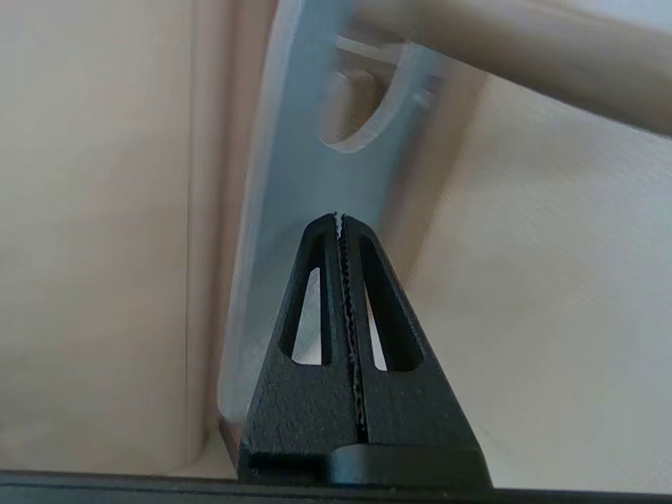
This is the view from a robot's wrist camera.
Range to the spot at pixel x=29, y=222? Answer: 48.3 centimetres
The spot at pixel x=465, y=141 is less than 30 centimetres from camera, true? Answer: yep
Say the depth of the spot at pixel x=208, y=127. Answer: 55.3 centimetres
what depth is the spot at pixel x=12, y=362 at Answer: 56.0 centimetres
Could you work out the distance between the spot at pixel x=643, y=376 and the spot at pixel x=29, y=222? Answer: 56.3 centimetres
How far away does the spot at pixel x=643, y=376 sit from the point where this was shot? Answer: 16.1 centimetres
